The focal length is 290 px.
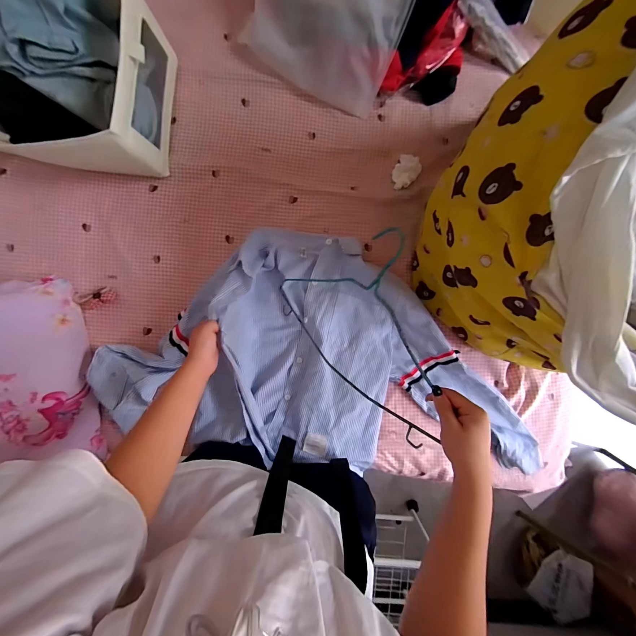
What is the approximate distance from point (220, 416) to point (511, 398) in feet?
2.200

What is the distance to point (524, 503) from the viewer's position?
1.304 meters

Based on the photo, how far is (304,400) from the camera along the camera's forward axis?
0.621 meters

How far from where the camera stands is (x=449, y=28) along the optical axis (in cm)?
59.9

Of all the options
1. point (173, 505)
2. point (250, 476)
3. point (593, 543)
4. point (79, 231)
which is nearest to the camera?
point (173, 505)

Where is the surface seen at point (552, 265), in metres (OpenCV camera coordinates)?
(0.237, -0.053, 0.288)

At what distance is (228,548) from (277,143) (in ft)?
2.371

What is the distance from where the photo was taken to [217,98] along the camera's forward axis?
2.124 ft

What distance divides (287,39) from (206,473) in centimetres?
85.8

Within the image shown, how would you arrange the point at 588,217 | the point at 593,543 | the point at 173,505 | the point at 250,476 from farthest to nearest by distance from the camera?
the point at 593,543
the point at 250,476
the point at 173,505
the point at 588,217

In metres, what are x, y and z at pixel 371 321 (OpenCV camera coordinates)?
(0.120, 0.007, 0.641)

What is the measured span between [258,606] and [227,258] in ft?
1.871

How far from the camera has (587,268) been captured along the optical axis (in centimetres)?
27.4

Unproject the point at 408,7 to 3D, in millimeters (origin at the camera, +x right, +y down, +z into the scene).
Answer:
(169, -580, 532)

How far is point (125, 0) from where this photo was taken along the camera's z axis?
47.0 cm

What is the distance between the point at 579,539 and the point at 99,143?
2125mm

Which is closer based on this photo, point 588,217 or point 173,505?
point 588,217

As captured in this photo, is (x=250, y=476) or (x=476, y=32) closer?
(x=250, y=476)

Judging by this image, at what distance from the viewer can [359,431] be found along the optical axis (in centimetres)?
62.8

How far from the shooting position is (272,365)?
0.641 metres

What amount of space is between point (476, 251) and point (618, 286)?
0.553 ft

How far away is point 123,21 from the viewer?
1.528 feet

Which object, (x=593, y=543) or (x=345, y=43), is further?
(x=593, y=543)
